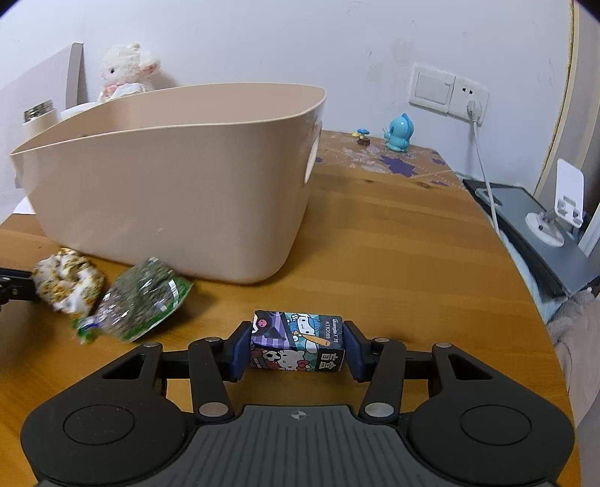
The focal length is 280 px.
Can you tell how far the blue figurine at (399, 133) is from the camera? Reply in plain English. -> Estimated at 0.453 meters.
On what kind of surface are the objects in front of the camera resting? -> They are resting on a wooden tabletop.
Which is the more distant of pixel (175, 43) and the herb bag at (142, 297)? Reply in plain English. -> The more distant is pixel (175, 43).
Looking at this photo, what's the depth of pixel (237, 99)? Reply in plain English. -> Around 0.287 meters.
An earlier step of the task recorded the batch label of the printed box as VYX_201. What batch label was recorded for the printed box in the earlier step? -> The recorded batch label was VYX_201.
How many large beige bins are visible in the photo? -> There is one large beige bin.
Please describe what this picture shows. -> The picture shows a black gripper holding a small cartoon-printed box over a wooden table, with a large beige bin, a clear packet with green contents and a patterned fabric item nearby, and a plush toy, a blue figurine and a wall outlet in the background.
